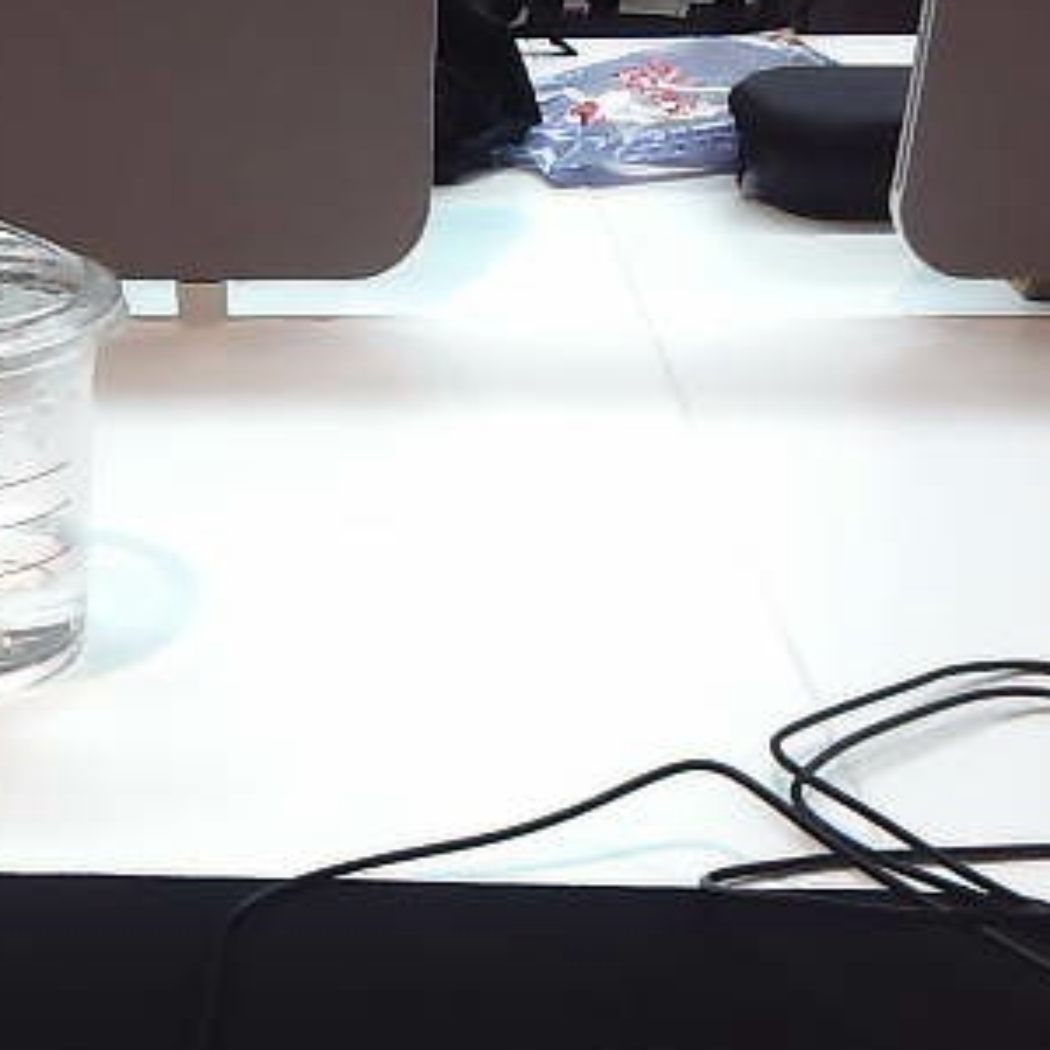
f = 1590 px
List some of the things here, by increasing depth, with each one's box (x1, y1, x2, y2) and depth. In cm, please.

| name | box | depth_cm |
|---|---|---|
| black pouch | [728, 66, 910, 220] | 87.3 |
| clear plastic bag | [511, 35, 826, 186] | 100.2 |

